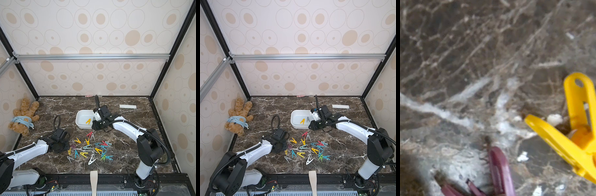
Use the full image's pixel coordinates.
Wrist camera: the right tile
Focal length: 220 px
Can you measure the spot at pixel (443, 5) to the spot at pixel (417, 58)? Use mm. 22 mm.
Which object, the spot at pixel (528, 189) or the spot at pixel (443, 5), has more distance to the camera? The spot at pixel (528, 189).
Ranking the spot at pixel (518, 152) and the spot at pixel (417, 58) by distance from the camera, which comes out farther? The spot at pixel (518, 152).
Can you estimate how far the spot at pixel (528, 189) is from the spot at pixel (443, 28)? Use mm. 89 mm.
